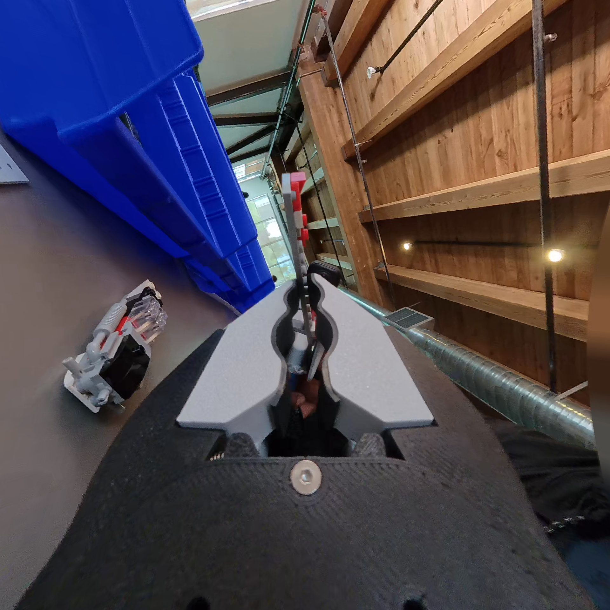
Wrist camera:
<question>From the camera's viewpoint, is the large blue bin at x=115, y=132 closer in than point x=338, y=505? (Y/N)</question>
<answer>N</answer>
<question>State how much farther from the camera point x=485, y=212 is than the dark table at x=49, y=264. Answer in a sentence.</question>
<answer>The additional distance from the camera to point x=485, y=212, beyond the dark table at x=49, y=264, is 2798 mm.</answer>
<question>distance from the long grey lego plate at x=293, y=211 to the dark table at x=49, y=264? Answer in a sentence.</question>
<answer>Between the long grey lego plate at x=293, y=211 and the dark table at x=49, y=264, the distance is 115 mm.</answer>
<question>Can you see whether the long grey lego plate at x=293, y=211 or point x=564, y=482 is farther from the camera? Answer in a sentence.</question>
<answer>When the long grey lego plate at x=293, y=211 and point x=564, y=482 are compared by camera distance, the farther is point x=564, y=482.</answer>
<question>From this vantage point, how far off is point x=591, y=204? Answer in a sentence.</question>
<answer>Relative to the camera, point x=591, y=204 sits at a depth of 2029 mm.</answer>
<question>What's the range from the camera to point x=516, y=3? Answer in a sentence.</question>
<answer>Point x=516, y=3 appears at a camera distance of 1736 mm.</answer>
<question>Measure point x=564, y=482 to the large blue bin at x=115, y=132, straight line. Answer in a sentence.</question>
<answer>The direct distance between point x=564, y=482 and the large blue bin at x=115, y=132 works out to 491 mm.</answer>
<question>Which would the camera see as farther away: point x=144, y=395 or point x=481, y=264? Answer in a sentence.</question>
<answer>As for point x=144, y=395 and point x=481, y=264, the farther away is point x=481, y=264.</answer>
